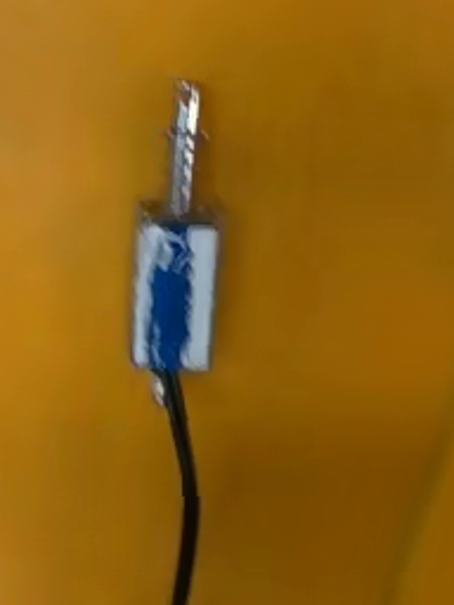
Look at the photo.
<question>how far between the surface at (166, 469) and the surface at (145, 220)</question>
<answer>6cm</answer>
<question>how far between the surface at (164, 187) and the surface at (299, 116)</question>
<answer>3cm</answer>
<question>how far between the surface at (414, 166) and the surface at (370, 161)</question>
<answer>1cm</answer>
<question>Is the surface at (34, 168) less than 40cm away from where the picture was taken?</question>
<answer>yes</answer>
